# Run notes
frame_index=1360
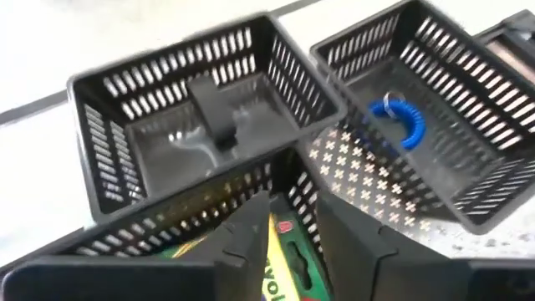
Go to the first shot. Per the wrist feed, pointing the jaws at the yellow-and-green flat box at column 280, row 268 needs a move down.
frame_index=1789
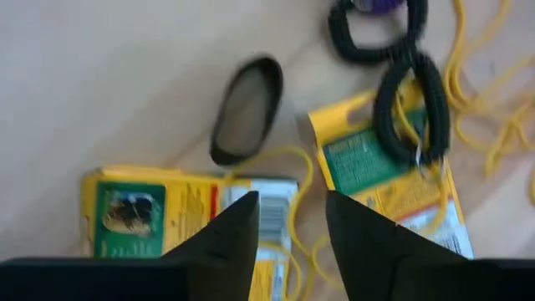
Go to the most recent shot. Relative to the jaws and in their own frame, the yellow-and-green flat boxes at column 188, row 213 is 5.0 centimetres left, 1.8 centimetres down and 1.8 centimetres forward.
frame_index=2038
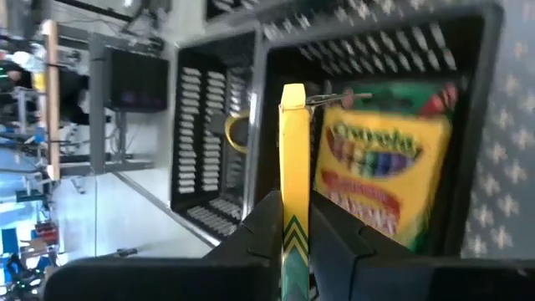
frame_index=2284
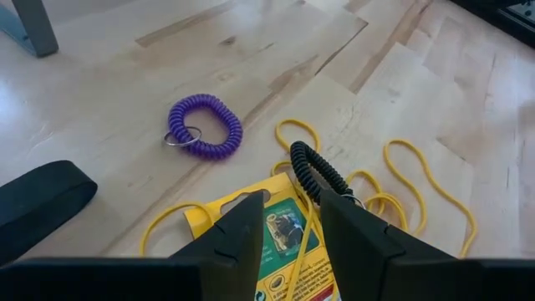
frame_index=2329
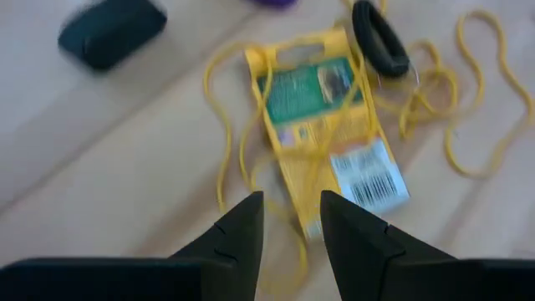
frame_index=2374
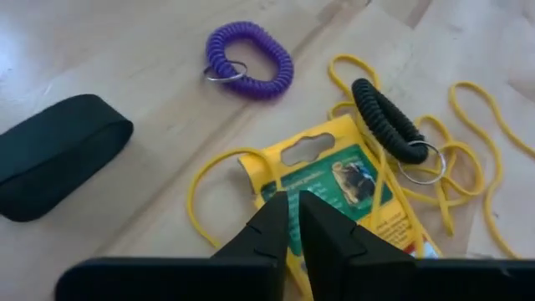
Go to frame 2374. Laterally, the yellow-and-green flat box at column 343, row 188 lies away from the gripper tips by 2.5 centimetres right.
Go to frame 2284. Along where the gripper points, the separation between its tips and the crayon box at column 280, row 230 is 3.5 centimetres.
